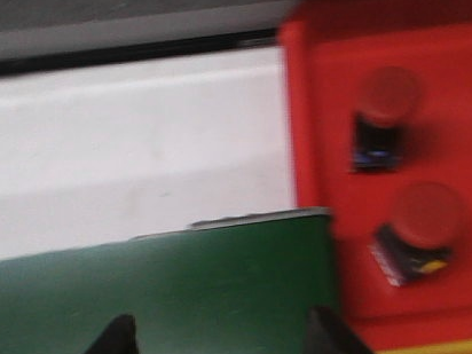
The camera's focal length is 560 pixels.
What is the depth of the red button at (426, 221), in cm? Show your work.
Actual size ≈ 3.6 cm
Endpoints: (420, 248), (436, 183)
Size in pixels = √((436 − 420)² + (248 − 183)²) = 67 px
Distance = focal length × actual size ÷ size in pixels = 560 × 3.6 ÷ 67 = 30.1 cm
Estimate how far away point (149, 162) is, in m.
0.416
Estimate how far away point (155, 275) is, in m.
0.306
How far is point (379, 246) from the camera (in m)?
0.345
